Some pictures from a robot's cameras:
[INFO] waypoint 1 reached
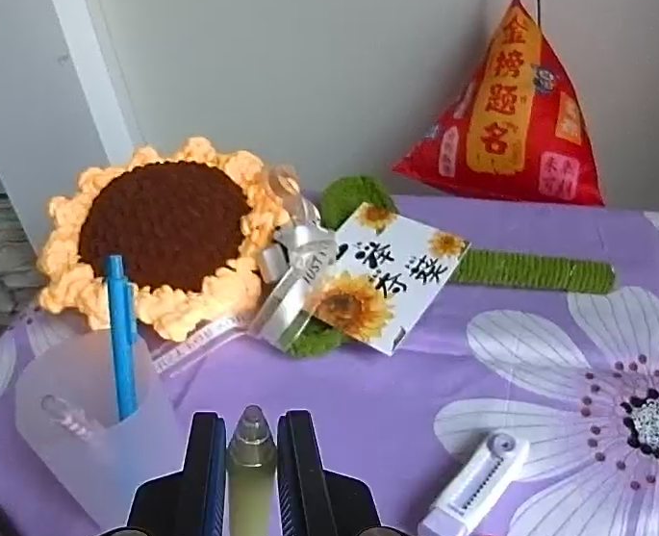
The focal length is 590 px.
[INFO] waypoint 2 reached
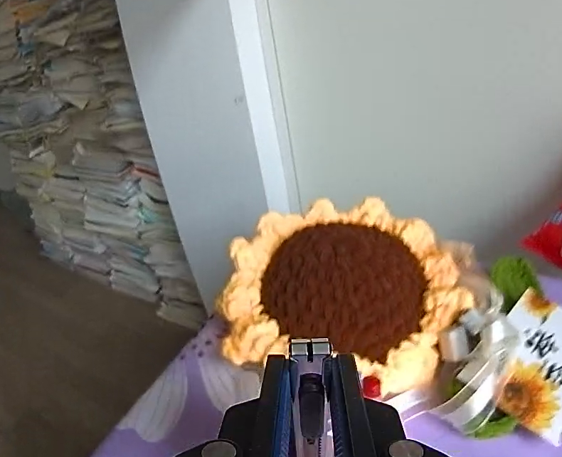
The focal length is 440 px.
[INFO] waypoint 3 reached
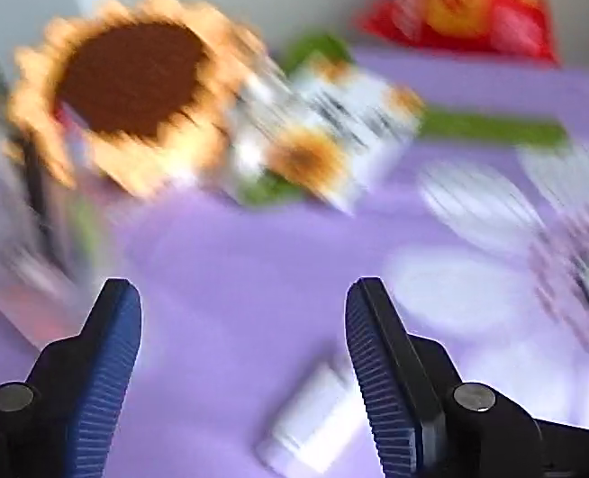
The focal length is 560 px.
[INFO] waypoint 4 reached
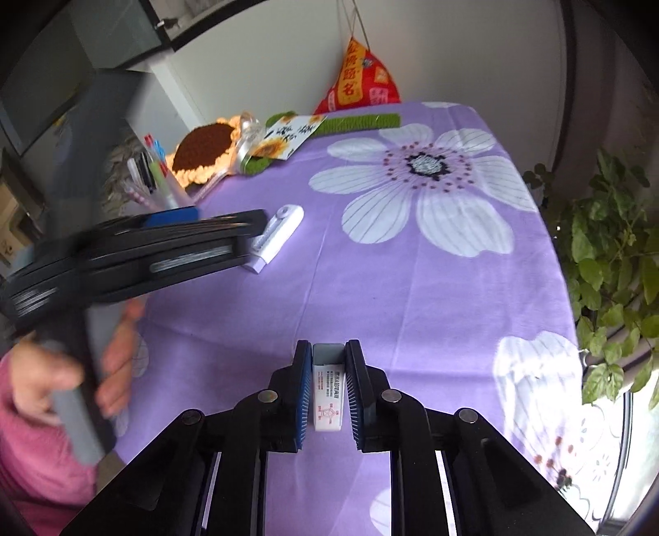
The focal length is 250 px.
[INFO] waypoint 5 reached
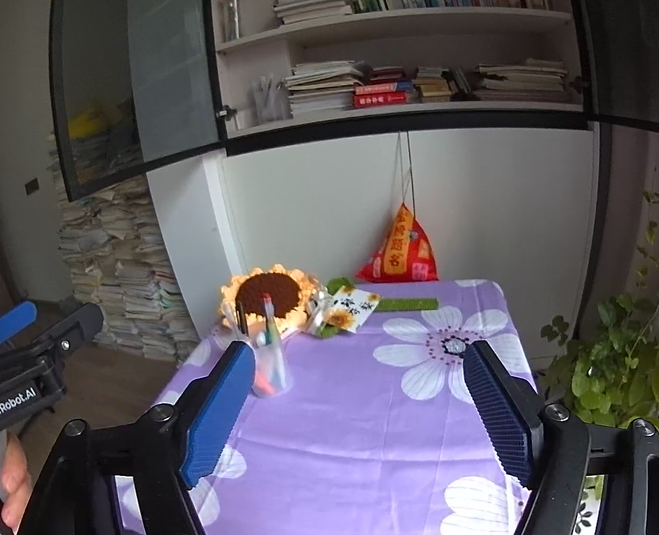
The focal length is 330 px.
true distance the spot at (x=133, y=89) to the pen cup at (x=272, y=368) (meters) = 0.676
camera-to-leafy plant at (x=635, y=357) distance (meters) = 0.409
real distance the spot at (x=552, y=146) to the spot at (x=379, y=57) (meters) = 0.625
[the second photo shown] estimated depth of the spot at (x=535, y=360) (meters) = 0.265
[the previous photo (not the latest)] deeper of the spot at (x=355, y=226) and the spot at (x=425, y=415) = spot at (x=355, y=226)
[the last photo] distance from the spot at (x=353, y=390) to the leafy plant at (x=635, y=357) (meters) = 0.530
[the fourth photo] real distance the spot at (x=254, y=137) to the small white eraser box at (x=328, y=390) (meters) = 0.332
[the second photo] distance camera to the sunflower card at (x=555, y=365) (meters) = 0.257
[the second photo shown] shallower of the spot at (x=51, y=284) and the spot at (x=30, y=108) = spot at (x=30, y=108)
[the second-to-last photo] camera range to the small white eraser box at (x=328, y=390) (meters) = 0.122
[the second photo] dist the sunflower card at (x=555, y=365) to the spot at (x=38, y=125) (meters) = 1.299
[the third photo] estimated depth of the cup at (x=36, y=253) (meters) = 0.261
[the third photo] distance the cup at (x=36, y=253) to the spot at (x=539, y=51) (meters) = 0.424
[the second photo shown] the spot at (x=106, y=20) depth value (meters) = 0.746
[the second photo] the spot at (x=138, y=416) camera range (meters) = 0.319
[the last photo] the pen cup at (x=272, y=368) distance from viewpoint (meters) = 0.454
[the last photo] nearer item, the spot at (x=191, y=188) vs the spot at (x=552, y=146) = spot at (x=552, y=146)
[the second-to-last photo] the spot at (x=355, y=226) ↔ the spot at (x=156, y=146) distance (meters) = 0.235
